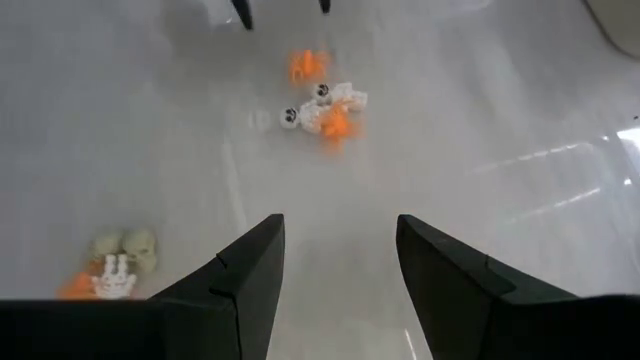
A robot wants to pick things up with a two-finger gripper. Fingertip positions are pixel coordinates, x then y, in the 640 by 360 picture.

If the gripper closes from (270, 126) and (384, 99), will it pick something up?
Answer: No

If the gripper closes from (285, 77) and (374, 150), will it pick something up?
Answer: Yes

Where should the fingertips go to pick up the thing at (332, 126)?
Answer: [[299, 84], [355, 144]]

